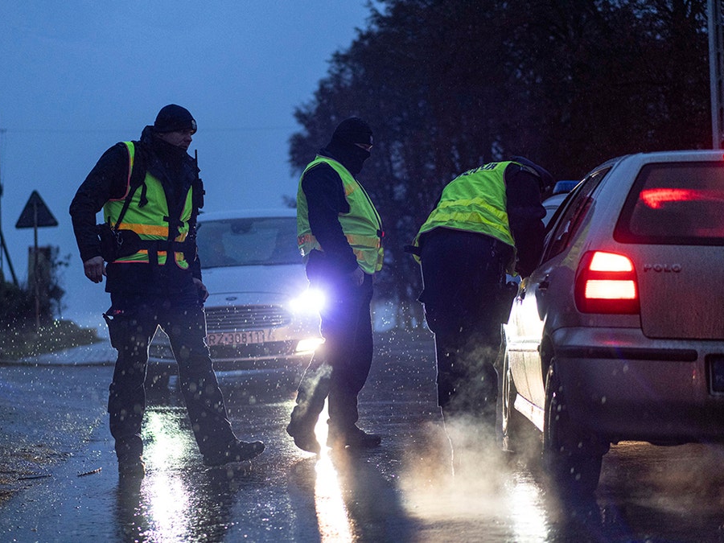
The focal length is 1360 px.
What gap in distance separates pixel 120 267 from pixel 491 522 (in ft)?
8.62

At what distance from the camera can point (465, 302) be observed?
258 inches

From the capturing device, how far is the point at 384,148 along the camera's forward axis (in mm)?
42291

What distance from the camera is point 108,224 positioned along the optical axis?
7.01 meters

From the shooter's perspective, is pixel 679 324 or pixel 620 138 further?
pixel 620 138

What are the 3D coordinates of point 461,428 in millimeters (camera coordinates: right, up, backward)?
(482, -762, -6619)

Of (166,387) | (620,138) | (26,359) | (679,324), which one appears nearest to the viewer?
(679,324)

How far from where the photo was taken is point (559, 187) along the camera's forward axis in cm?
770

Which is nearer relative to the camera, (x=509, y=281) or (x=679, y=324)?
(x=679, y=324)

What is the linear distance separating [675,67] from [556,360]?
16.7m

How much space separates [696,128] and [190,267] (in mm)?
15182

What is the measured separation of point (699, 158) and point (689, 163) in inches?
1.9

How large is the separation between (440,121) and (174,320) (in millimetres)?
27198

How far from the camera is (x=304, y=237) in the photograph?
7709 millimetres

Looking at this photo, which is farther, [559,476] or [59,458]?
[59,458]

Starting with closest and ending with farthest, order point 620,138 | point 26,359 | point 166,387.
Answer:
point 166,387
point 26,359
point 620,138

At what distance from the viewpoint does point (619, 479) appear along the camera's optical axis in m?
6.40

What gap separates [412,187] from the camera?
39.6 meters

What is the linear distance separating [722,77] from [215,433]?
13.1m

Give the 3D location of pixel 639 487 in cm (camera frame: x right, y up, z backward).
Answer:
(124, -97, -615)

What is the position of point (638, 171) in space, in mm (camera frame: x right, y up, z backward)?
(1114, 402, -5517)

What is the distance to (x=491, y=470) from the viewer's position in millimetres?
6561

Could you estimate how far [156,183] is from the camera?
23.3 ft
